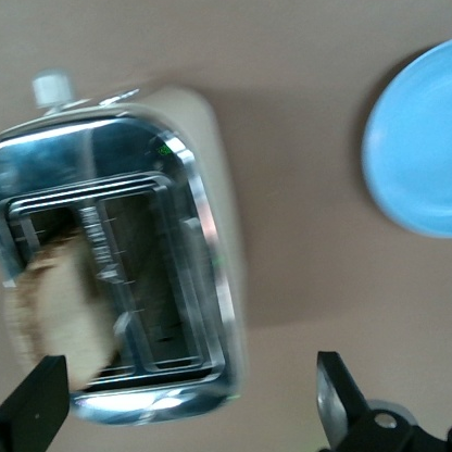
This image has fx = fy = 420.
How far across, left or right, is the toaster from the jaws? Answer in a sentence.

Taken left-right from the claw, the toaster is located 49 mm left.

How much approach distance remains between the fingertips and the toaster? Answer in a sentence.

Only counting the approach direction, the toaster is forward of the fingertip plane by 103 mm.

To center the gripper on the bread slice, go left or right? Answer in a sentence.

In the photo, the bread slice is found to the left of the gripper.

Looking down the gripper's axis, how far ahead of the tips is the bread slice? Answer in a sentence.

The bread slice lies ahead of the gripper tips, along the gripper axis, by 106 mm.

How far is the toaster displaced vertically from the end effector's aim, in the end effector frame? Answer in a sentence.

According to the wrist camera, the toaster sits relative to the claw's center line at 76 mm up.

